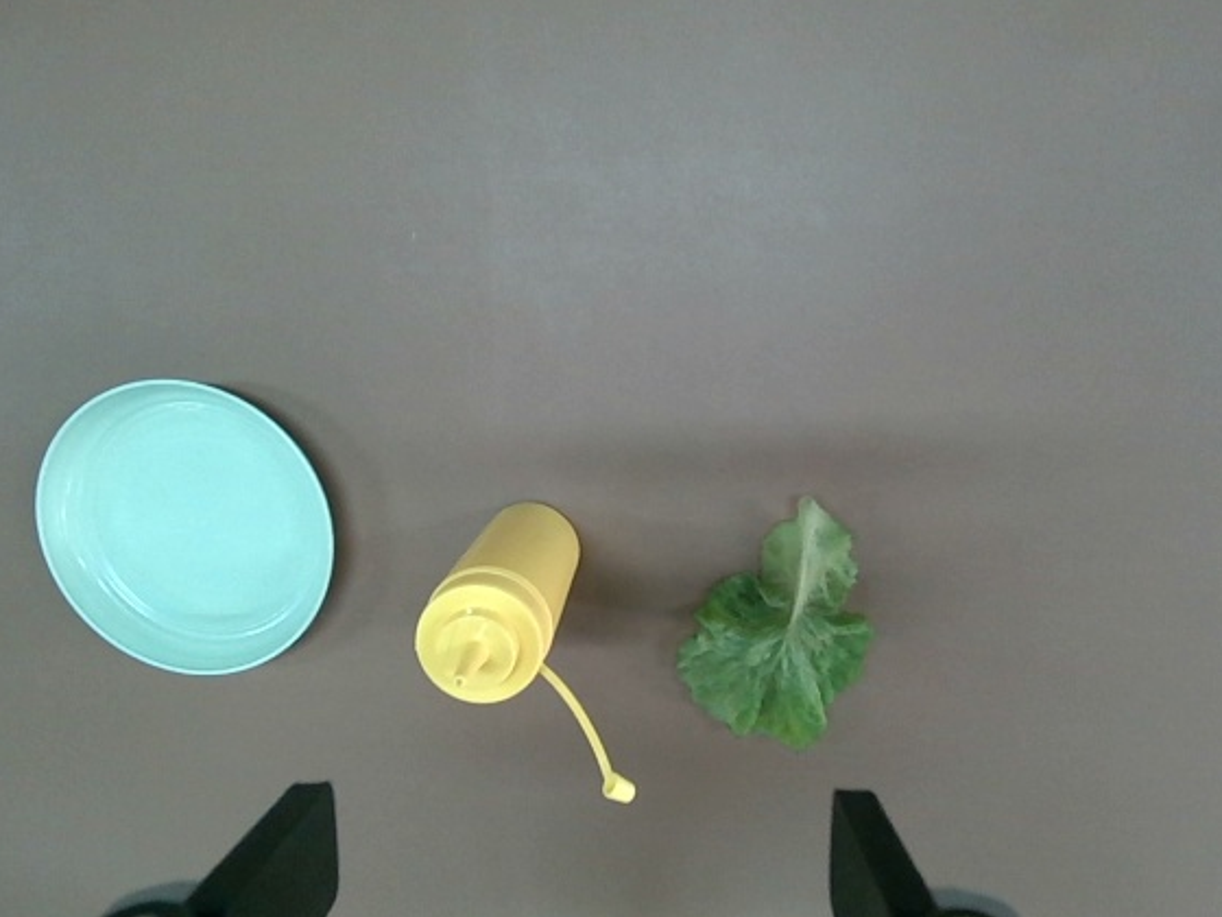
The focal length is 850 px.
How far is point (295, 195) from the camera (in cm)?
51.7
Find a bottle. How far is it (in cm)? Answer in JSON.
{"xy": [489, 621], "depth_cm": 39.1}
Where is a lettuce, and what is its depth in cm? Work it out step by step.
Position in the image: (775, 651)
Edges: (727, 723), (849, 533)
Size in the image = √((849 − 727)² + (723 − 533)²) = 226 px
Actual size ≈ 15.4 cm
Depth = focal length × actual size / size in the image = 850 × 15.4 / 226 = 57.9 cm
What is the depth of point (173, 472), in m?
0.556
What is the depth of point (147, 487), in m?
0.559
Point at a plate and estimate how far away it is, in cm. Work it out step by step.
Position in the image: (184, 516)
Edges: (73, 415), (297, 639)
Size in the image = √((297 − 73)² + (639 − 415)²) = 317 px
Actual size ≈ 19.9 cm
Depth = focal length × actual size / size in the image = 850 × 19.9 / 317 = 53.4 cm
